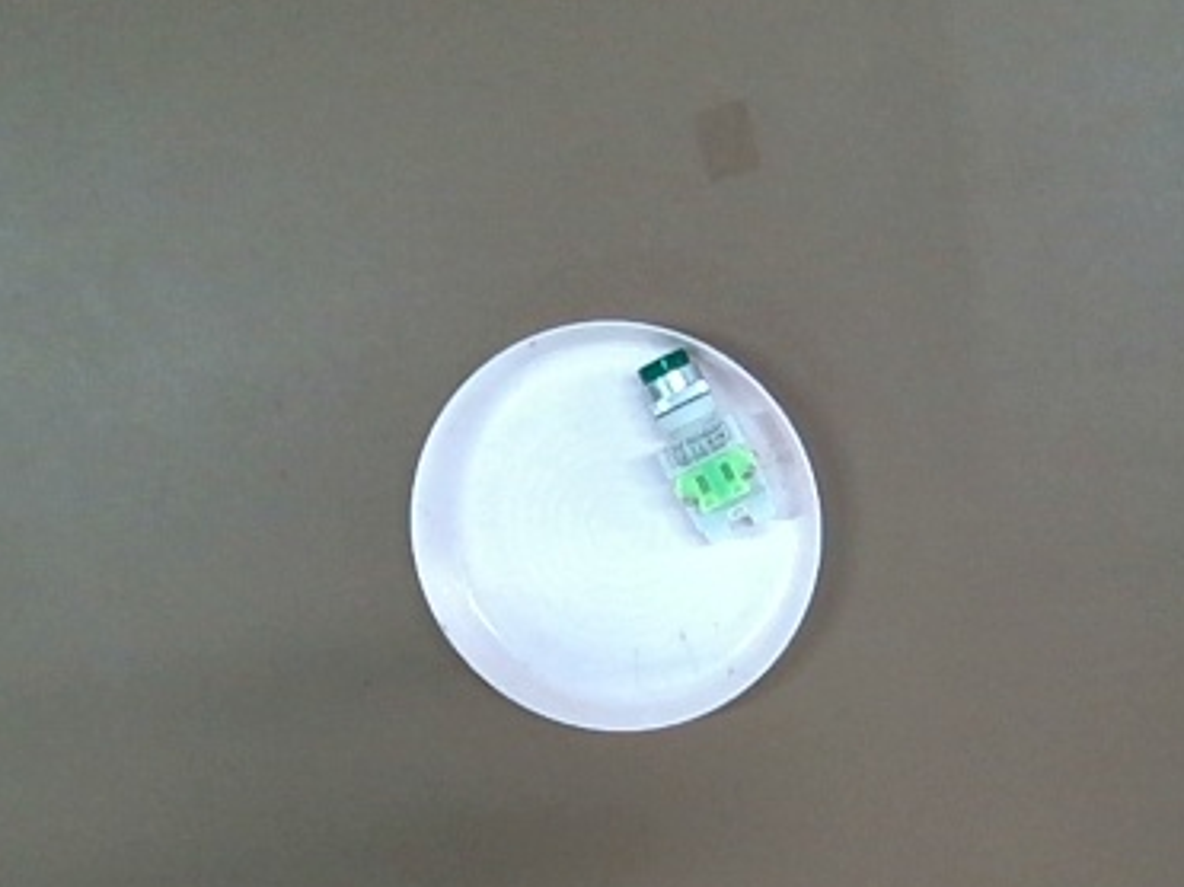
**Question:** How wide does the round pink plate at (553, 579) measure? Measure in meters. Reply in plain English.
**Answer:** The round pink plate at (553, 579) has a width of 0.186 m.

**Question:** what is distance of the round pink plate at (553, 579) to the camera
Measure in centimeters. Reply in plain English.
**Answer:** The depth of the round pink plate at (553, 579) is 57.2 cm.

